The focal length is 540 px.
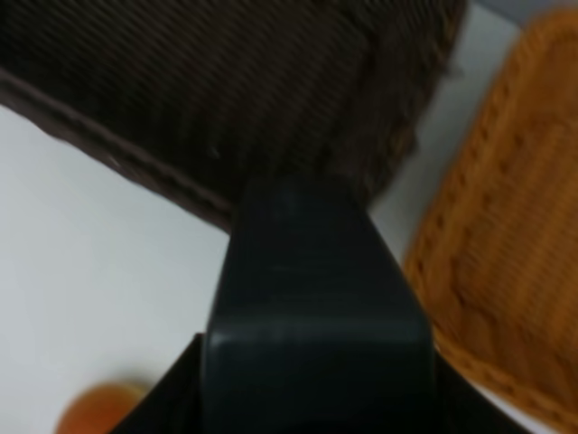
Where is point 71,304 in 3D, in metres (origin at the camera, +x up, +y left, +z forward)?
(-0.052, 0.138, 0.349)

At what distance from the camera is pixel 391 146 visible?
9.61 inches

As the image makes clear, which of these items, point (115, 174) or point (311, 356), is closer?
point (311, 356)

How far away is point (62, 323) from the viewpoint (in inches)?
13.74

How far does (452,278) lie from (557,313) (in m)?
0.06

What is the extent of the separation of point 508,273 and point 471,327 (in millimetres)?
47

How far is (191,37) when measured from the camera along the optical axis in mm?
335

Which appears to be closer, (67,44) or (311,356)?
(311,356)

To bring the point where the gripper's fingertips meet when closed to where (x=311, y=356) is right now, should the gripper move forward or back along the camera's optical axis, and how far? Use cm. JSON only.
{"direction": "back", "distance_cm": 3.6}

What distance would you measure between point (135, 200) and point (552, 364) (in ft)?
0.97

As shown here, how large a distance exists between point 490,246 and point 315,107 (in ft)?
0.44

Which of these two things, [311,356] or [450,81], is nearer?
[311,356]

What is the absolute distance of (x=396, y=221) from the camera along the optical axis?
0.35 metres

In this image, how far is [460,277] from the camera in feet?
1.06

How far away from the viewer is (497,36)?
1.139 ft

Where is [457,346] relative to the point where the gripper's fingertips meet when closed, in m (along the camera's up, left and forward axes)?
(-0.032, -0.080, 0.155)

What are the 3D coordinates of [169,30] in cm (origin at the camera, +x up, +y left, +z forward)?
(11.7, 7.3, 33.6)

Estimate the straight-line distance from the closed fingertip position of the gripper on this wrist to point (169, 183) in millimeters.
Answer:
125

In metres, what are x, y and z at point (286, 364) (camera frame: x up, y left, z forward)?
(-0.022, 0.000, 0.084)

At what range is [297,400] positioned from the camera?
0.08 m

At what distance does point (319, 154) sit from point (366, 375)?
0.830ft

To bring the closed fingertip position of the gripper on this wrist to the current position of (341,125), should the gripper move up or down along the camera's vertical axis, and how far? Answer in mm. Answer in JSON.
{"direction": "up", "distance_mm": 89}

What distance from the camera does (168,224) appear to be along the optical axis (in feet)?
1.16

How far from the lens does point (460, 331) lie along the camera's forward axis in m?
0.29

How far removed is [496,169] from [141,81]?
0.22 m
